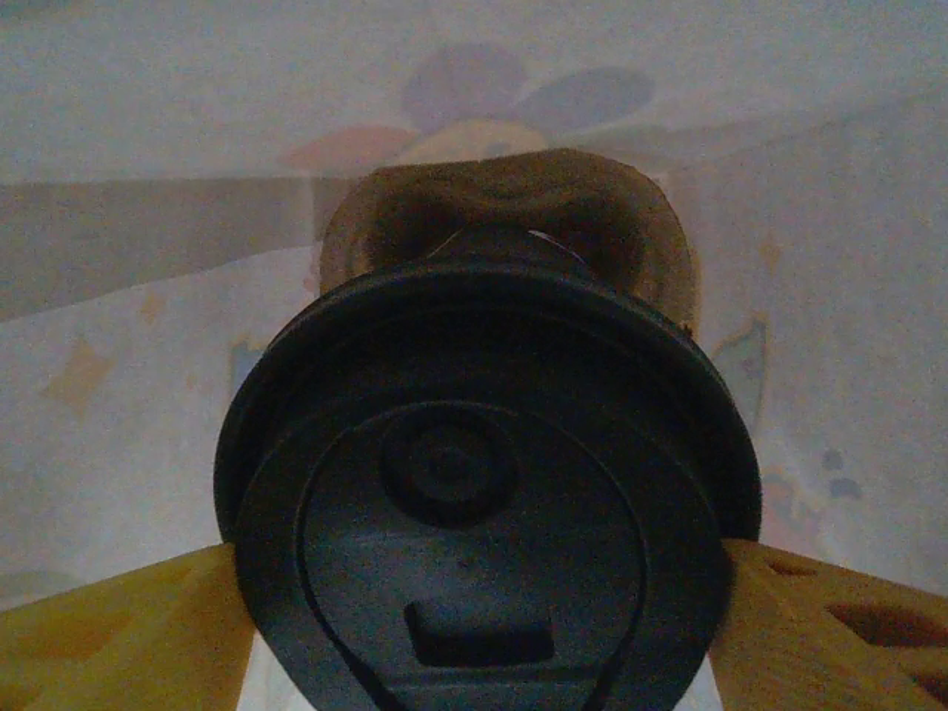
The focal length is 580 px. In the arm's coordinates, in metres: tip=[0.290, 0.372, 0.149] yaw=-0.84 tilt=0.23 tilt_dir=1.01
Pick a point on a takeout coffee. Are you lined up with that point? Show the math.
Takeout coffee: pixel (489, 489)
Going straight down, the gripper lands at: (476, 577)
Gap right in the image ≈ 0.002 m
Gap up in the image ≈ 0.020 m
Image right, in the arm's axes = (cos(yaw), sin(yaw)) = (cos(-0.84), sin(-0.84)) = (0.667, -0.745)
Image up, in the arm's axes = (-sin(yaw), cos(yaw)) = (0.745, 0.667)
Move = gap right × image right + gap up × image up = 0.002 × (0.667, -0.745) + 0.020 × (0.745, 0.667) = (0.016, 0.012) m
Target = tip + move = (0.290, 0.372) + (0.016, 0.012) = (0.306, 0.384) m
Distance to move = √(0.016² + 0.012²) = 0.02000 m
Lined up (within 0.02 m)? 0.02000 ≥ 0.02, so no
